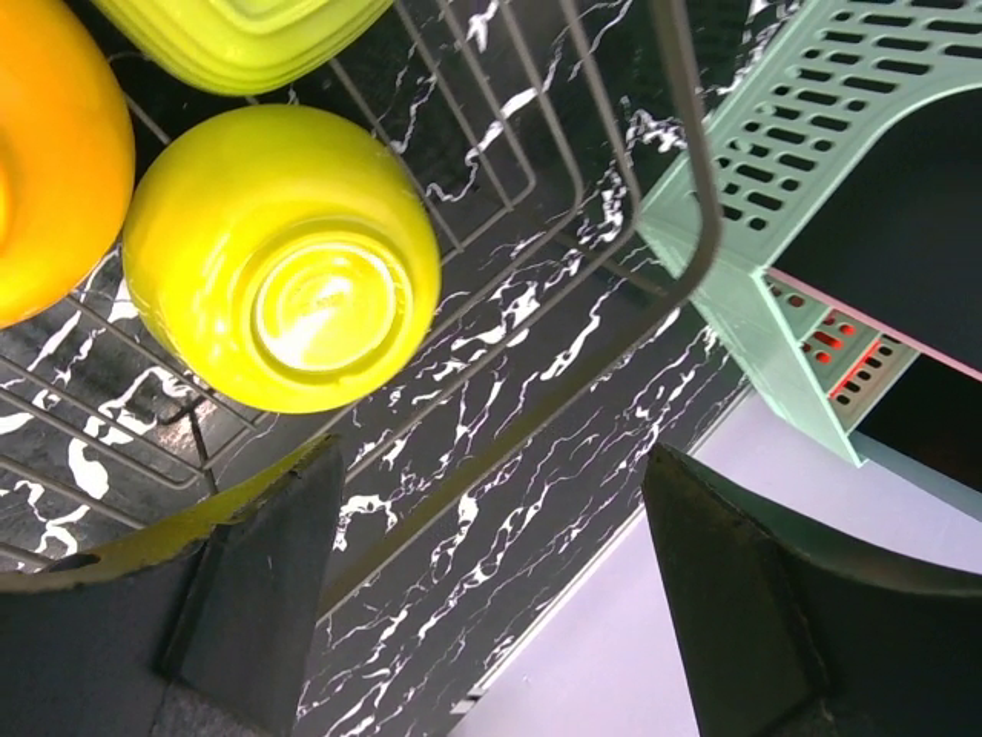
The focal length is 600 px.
- From the tips of the fingers, how far forward along the approach axis is the bowl seen at (281,254)? (in cm)
- 6.1 centimetres from the fingertips.
- pointing line of jaws within 4 centimetres of the bowl seen at (281,254)
- no
- The distance from the gripper fingertips to the dish rack seen at (169,444) is what? (in cm)
- The gap is 19.1 centimetres.
